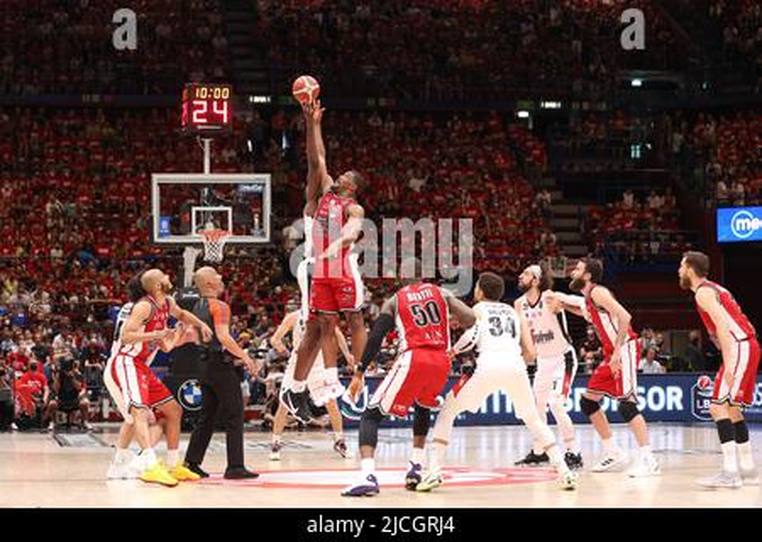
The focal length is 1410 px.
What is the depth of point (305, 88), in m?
12.102
